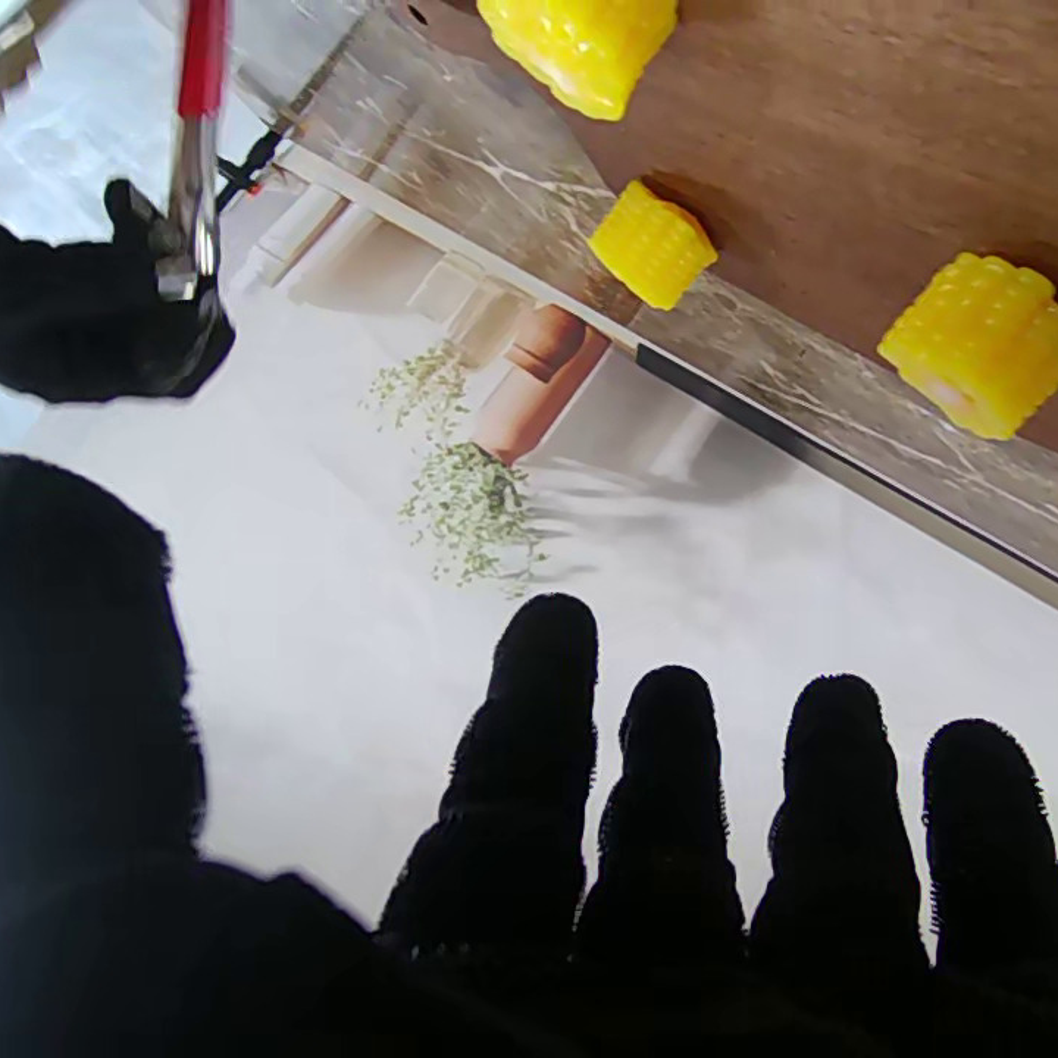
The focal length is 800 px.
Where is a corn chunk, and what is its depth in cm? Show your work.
Pixel: (982, 347)
Opposite edges: (929, 283), (1046, 398)
Span in the image = √((1046 − 929)² + (398 − 283)²) = 164 px
Actual span ≈ 4.5 cm
Distance from the camera = focal length × actual span ÷ span in the image = 800 × 4.5 ÷ 164 = 22.0 cm
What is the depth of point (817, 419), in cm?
52.1
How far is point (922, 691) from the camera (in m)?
0.57
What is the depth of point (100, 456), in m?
1.00
